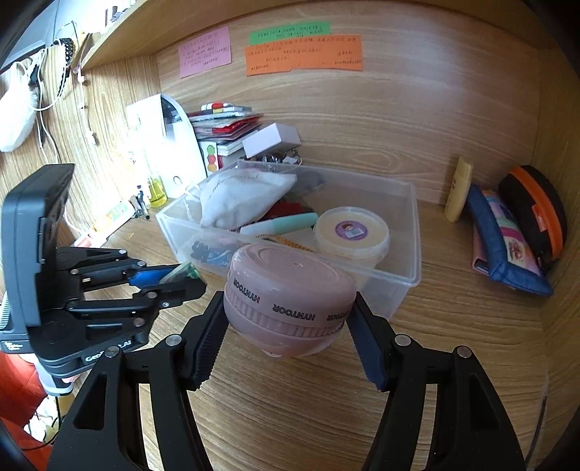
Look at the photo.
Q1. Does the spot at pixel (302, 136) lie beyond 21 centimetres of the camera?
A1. Yes.

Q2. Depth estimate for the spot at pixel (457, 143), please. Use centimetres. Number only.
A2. 25.6

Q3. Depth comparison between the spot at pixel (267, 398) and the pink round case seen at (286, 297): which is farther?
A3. spot at pixel (267, 398)

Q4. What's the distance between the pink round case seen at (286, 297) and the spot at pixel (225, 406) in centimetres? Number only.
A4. 13.4

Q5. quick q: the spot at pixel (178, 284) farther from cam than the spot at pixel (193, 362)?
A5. Yes.

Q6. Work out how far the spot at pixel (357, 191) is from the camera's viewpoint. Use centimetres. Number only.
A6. 27.5

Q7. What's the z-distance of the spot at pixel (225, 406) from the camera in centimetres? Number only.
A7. 13.9

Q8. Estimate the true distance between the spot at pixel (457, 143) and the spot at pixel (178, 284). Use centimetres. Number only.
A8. 41.4

